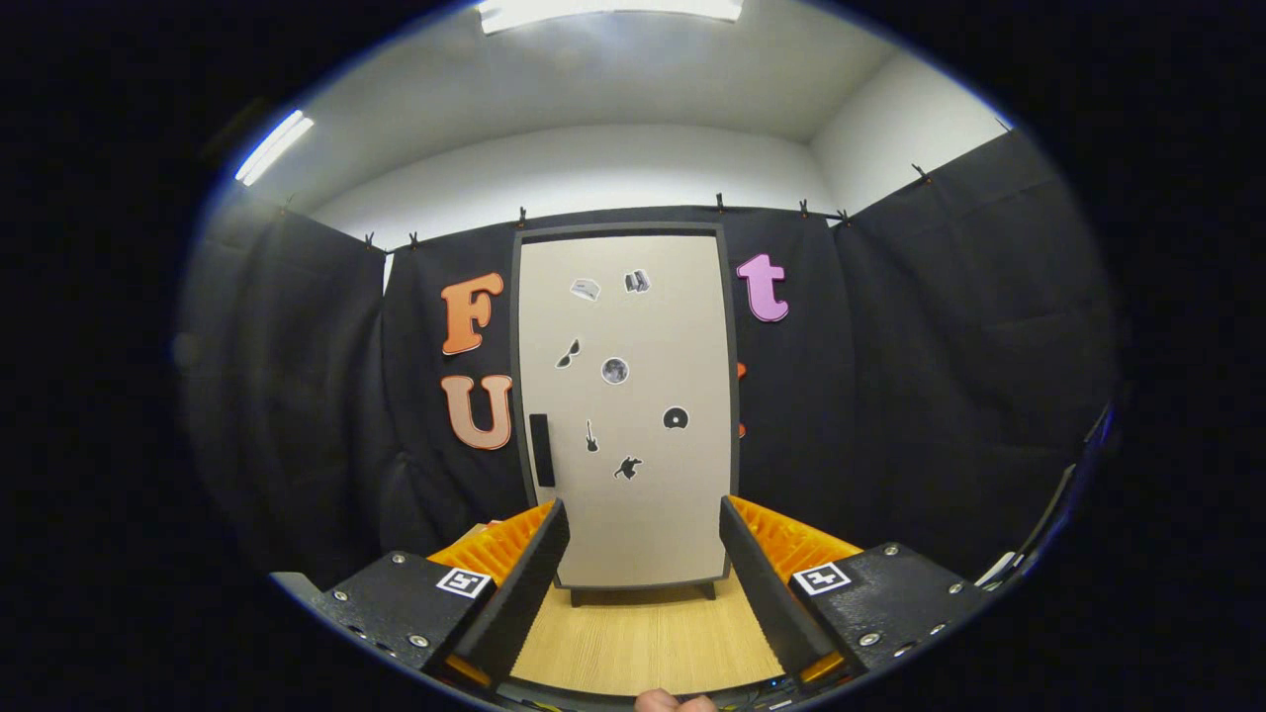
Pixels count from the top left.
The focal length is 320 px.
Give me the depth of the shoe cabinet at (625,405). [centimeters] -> 50.0 centimeters
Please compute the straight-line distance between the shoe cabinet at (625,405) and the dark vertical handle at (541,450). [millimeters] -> 155 millimeters
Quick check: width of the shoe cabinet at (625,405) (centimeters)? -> 36.9 centimeters
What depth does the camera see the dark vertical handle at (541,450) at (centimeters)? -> 47.3 centimeters
